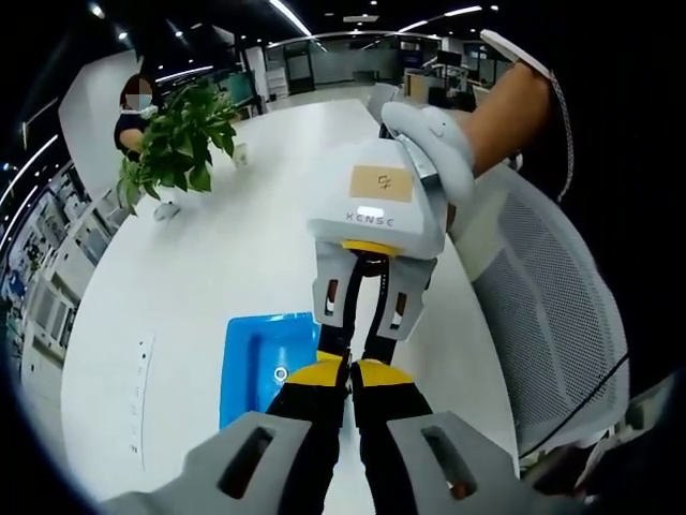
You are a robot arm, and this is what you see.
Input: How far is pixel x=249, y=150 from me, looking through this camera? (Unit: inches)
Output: I'd estimate 31.3 inches.
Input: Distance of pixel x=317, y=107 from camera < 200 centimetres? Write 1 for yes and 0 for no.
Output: 1
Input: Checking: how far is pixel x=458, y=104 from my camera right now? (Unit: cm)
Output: About 357.0 centimetres from the camera.
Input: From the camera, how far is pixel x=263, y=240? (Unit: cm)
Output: It's roughly 42.4 centimetres from the lens.
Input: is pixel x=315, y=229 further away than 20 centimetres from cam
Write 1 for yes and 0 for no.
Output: 0
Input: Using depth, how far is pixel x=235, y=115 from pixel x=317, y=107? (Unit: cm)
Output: Close to 97.7 centimetres.
